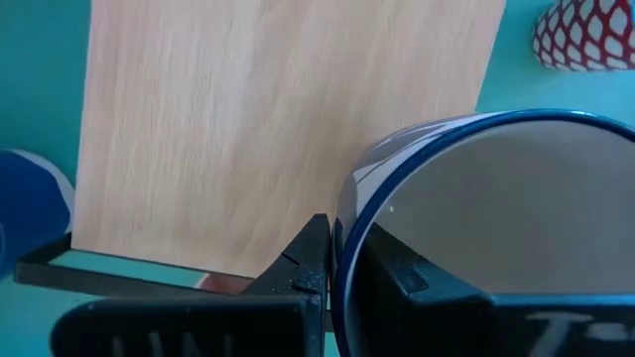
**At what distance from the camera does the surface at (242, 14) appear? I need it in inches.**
5.9

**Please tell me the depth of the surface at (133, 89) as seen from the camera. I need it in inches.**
6.0

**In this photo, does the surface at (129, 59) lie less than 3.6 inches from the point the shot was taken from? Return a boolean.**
False

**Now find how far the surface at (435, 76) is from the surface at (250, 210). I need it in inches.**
4.6

